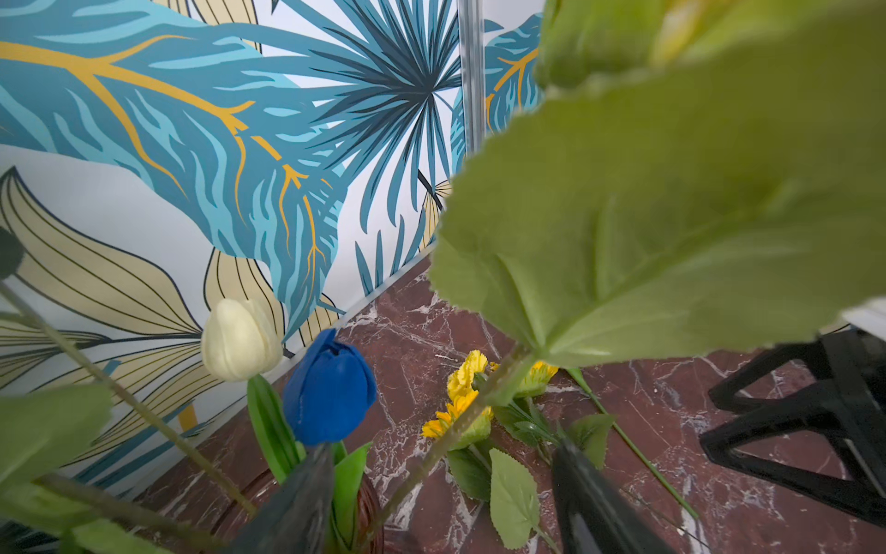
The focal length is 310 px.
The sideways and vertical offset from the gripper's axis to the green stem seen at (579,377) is 19.0 centimeters right and 22.3 centimeters down.
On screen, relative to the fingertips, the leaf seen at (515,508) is lower.
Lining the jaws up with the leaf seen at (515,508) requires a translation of 7.3 centimeters right and 24.9 centimeters down.
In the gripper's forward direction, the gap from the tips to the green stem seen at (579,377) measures 26.0 centimeters.
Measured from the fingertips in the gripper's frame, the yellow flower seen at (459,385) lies 2.2 centimeters right, 20.0 centimeters down and 22.4 centimeters forward.
